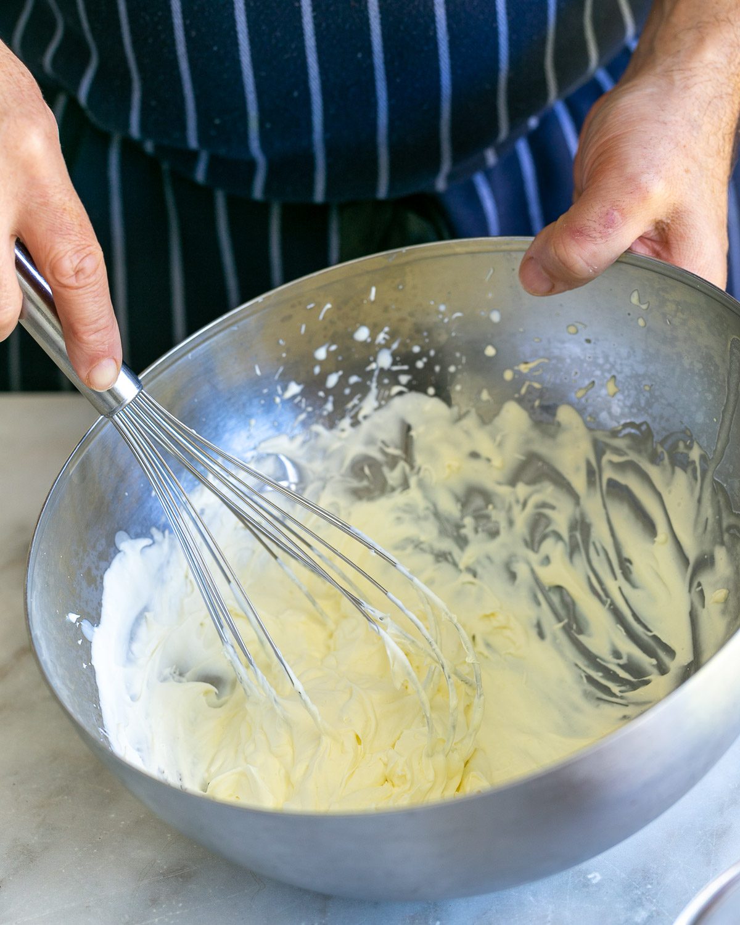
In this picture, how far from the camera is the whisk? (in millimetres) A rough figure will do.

453 millimetres

